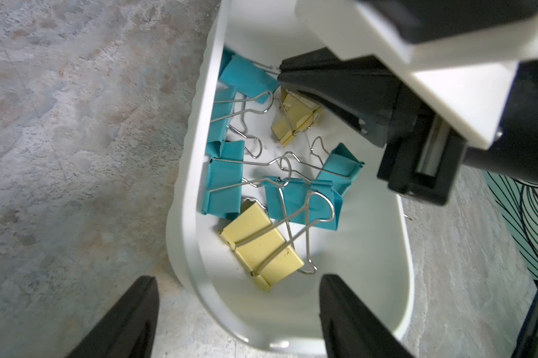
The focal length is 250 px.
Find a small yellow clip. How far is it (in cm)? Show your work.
Location: (254, 252)
Edges: (237, 217), (284, 277)
Size in the image = sqrt((284 - 237)**2 + (277 - 217)**2) = 76 px
Real size ~ 5.1 cm
Depth = focal length * real size / size in the image = 250 * 5.1 / 76 = 16.8 cm
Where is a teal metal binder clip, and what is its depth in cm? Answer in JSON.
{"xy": [224, 173], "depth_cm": 17.1}
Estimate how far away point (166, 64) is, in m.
0.19
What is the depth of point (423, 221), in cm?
33.1
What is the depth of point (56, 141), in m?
0.14
